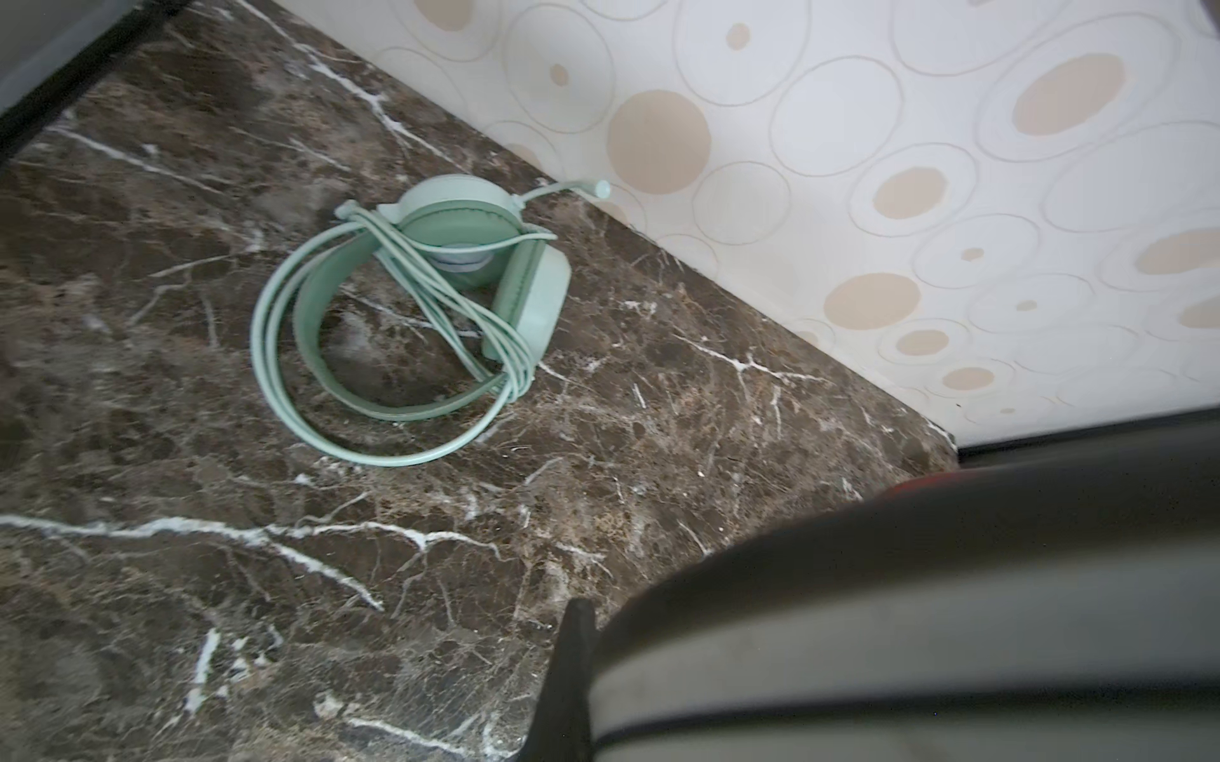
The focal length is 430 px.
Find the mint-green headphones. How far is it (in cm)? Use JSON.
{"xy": [451, 242], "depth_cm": 31.0}
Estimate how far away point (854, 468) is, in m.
0.588
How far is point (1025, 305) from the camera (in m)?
0.492
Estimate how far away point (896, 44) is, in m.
0.321
